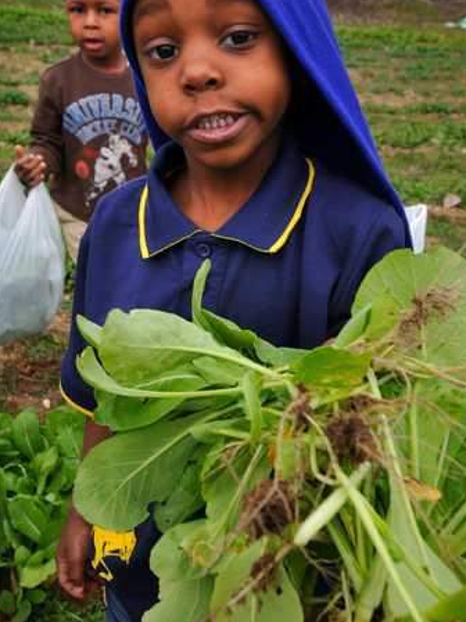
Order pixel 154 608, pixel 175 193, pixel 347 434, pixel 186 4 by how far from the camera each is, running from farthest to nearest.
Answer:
pixel 175 193 → pixel 186 4 → pixel 154 608 → pixel 347 434

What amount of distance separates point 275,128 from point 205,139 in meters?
0.16

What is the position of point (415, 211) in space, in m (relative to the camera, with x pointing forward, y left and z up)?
(2.86, -0.62, 0.34)

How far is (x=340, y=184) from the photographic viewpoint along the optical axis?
52.5 inches

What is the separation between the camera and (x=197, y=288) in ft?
3.34

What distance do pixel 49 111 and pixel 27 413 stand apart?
124cm

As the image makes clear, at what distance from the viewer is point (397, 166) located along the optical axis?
27.3 ft

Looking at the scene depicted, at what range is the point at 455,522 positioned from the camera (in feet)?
3.01

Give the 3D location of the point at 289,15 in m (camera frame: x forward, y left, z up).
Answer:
(1.16, -0.08, 0.41)

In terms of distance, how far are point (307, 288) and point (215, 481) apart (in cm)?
47

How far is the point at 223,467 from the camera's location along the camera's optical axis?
0.88m

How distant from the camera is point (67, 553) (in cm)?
163

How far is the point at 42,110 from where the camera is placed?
3.28 m

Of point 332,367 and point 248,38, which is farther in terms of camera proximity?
point 248,38

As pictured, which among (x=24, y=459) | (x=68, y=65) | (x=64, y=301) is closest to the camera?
(x=24, y=459)

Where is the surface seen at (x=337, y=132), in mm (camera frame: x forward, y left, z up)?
(1318, -165, 281)

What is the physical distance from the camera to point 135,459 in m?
1.01

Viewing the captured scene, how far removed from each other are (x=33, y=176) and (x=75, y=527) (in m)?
1.67

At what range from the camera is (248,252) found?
1307 millimetres

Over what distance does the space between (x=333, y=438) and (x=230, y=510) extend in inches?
5.3

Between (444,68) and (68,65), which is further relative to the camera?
(444,68)

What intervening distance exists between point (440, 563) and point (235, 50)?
73 cm

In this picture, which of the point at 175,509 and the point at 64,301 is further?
the point at 64,301
